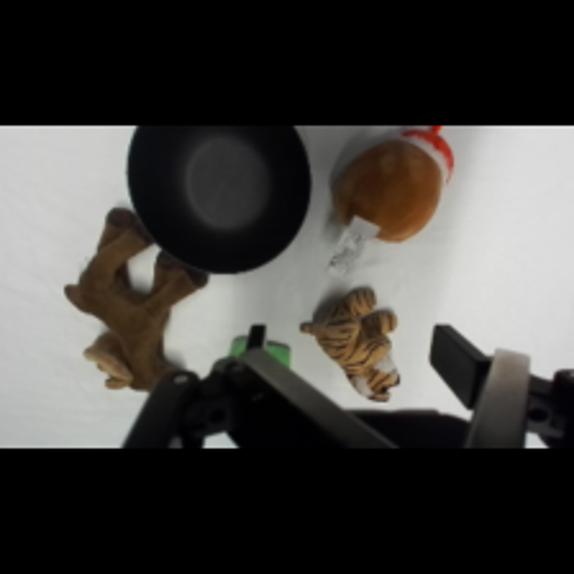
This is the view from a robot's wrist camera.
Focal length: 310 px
Question: What depth does the camera see the black bowl seen at 221,193 at? [centimeters] Leave out the unit.
Answer: 35.3

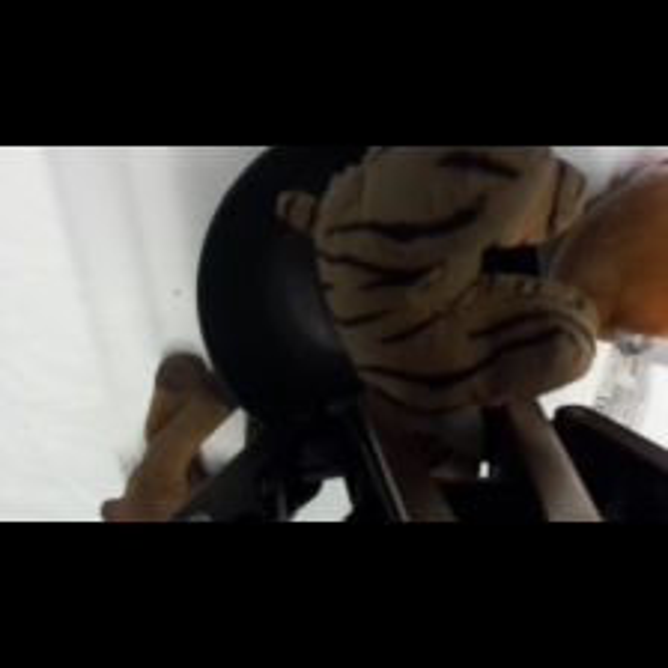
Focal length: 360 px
Question: What depth does the camera see pixel 105,204 at? [centimeters] Leave out the unit.
Answer: 21.2

